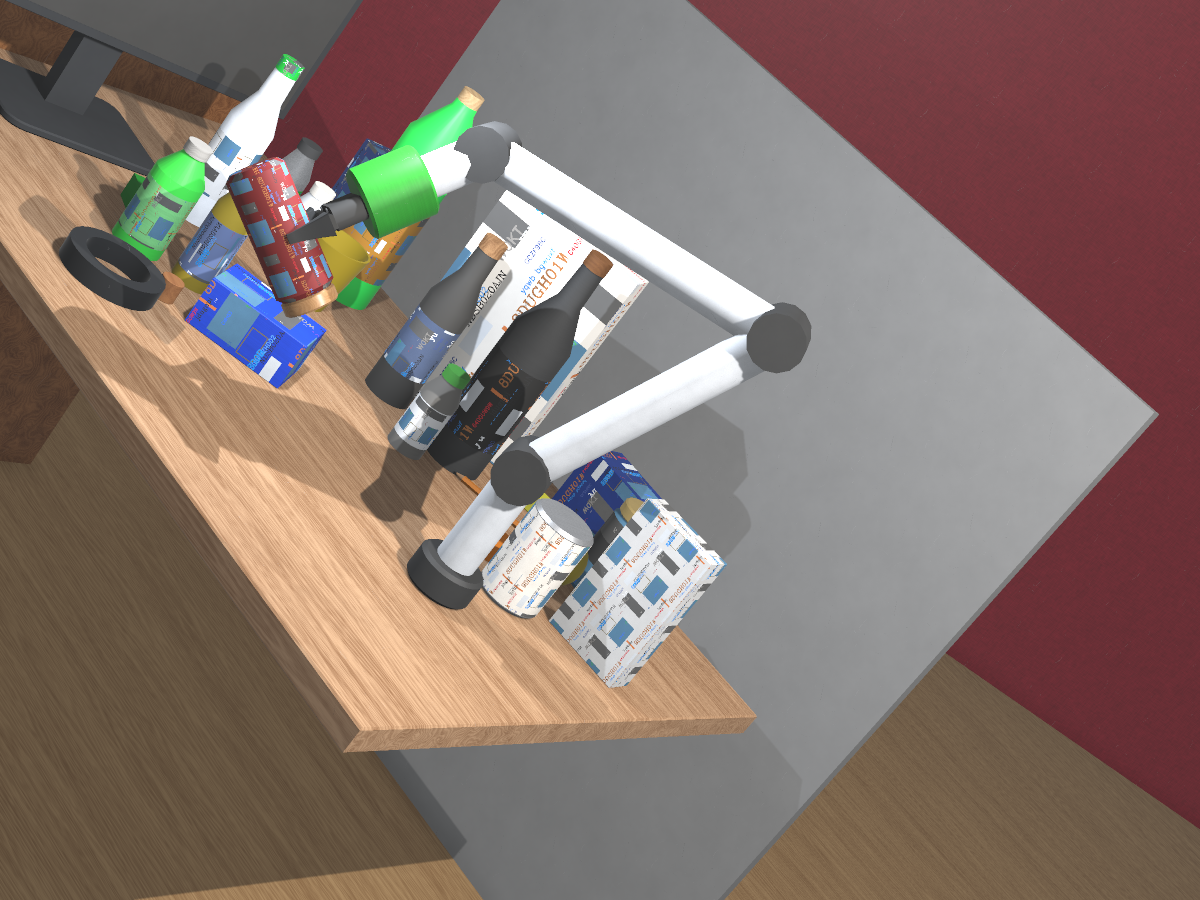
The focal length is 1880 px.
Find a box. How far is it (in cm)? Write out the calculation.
Pixel: (254, 325)
Edges: (206, 288), (304, 361)
Apparent size = √((304 - 206)² + (361 - 288)²) = 122 px
Actual size ≈ 13.0 cm
Depth = focal length × actual size / apparent size = 1880 × 13.0 / 122 = 200.3 cm
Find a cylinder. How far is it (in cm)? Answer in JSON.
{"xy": [171, 288], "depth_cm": 202.5}
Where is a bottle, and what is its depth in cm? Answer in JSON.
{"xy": [211, 246], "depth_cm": 208.7}
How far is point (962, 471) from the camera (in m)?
2.38
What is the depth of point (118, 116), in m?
2.39
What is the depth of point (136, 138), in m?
2.36
